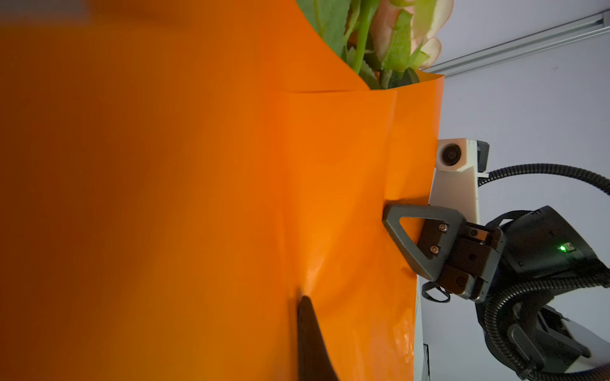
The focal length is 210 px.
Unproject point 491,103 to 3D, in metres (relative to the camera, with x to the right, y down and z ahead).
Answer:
(0.485, -0.199, 0.541)

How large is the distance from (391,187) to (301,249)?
110 millimetres

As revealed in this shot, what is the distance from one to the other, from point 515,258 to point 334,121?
258 millimetres

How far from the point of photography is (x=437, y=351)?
0.62 m

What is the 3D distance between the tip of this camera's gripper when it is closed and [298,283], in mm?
11

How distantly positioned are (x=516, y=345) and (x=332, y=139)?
0.28 metres

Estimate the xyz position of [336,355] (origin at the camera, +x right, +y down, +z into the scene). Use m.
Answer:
(0.022, 0.092, 0.125)

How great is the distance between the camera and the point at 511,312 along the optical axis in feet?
0.73

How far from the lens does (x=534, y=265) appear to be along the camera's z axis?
210 millimetres

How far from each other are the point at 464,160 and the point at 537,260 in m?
0.12

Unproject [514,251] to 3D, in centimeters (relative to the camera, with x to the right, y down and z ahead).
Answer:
(22.1, 6.2, 22.0)

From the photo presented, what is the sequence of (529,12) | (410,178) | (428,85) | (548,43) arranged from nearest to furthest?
(428,85) → (410,178) → (529,12) → (548,43)

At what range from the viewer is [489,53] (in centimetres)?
52.2

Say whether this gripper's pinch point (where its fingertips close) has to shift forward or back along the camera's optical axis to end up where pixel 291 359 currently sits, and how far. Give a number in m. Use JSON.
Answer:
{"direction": "back", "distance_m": 0.030}

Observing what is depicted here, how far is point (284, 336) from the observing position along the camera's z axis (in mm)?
71

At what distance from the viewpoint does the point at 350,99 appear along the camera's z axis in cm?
10.2

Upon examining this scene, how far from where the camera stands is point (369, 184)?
14.1 cm

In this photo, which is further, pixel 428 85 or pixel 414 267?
pixel 414 267

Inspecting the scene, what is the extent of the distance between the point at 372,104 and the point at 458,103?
24.83 inches

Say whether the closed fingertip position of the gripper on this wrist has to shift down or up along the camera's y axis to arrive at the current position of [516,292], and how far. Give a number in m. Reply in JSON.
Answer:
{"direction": "down", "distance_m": 0.048}

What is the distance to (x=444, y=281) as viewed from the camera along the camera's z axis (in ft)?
0.63

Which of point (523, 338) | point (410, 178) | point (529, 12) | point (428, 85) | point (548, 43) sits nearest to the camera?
point (428, 85)

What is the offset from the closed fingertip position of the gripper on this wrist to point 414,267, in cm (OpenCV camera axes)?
(10.6, 1.7, 10.2)

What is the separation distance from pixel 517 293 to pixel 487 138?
1.553ft

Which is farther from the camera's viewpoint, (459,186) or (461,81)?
(461,81)

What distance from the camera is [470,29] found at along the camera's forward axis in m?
0.45
